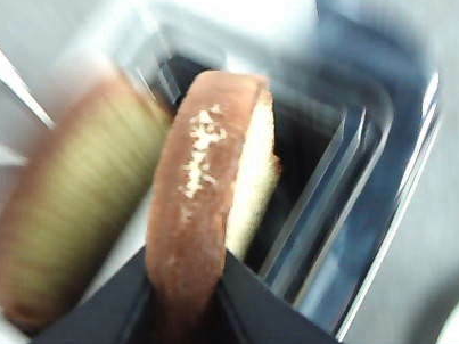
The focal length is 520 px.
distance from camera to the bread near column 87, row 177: 20.3 cm
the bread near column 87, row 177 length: 10.1 cm
